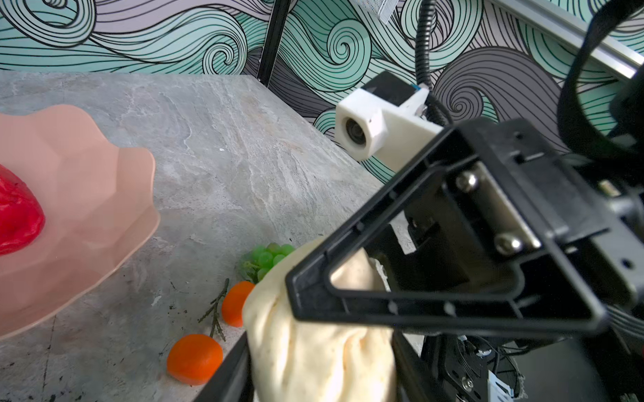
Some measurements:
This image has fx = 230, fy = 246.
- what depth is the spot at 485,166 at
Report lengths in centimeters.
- 7.4 cm or so.
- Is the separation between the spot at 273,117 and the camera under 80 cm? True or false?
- true
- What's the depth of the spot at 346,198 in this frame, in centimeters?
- 50.6 cm.
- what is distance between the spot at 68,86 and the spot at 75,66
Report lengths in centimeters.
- Somewhere around 8.0 cm.
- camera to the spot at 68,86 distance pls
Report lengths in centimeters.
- 37.6 cm, roughly.
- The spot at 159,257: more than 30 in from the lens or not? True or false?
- false
